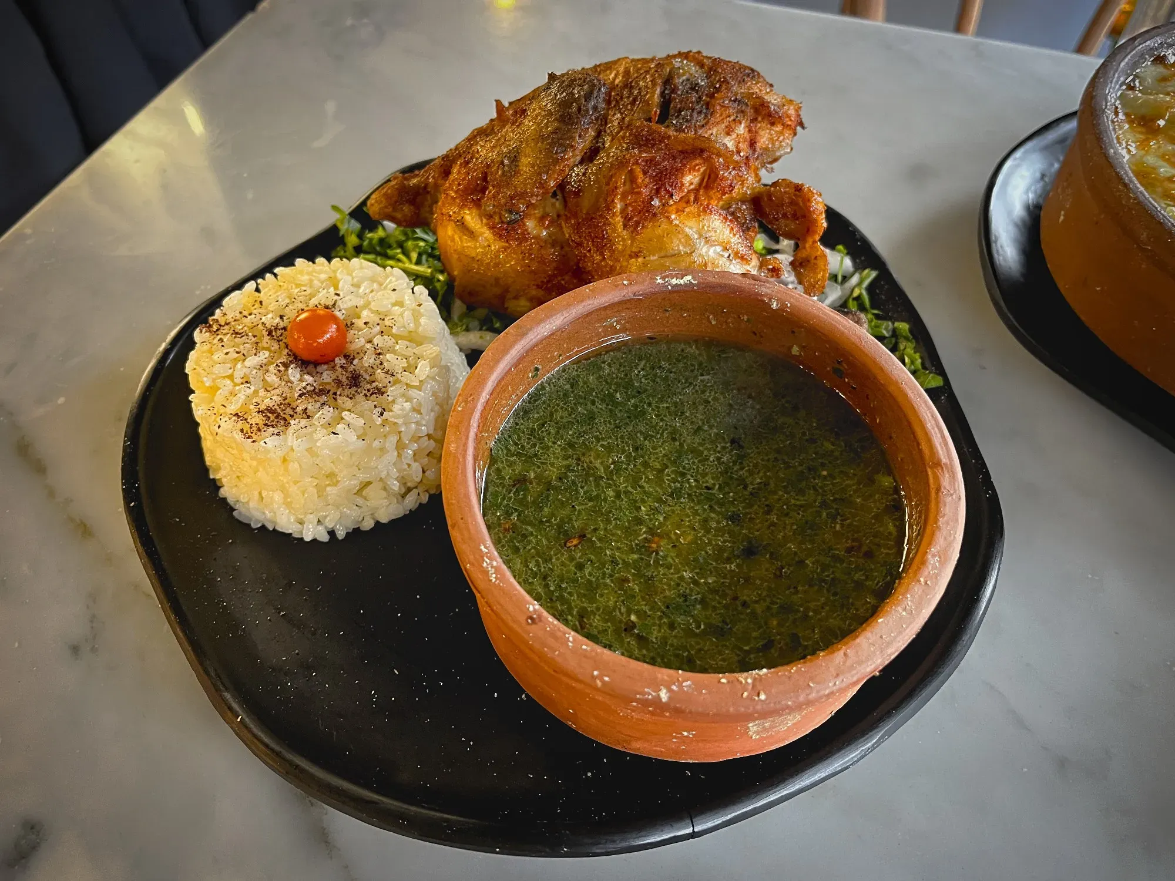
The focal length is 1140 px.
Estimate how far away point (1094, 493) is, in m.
0.440
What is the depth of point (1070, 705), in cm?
39.0
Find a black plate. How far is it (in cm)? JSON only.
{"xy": [432, 674], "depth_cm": 36.7}
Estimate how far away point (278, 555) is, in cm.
39.1
